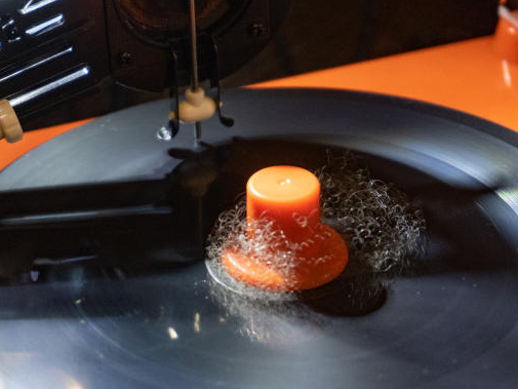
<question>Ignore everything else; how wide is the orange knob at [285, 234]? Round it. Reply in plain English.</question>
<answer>Best guess: 2 centimetres.</answer>
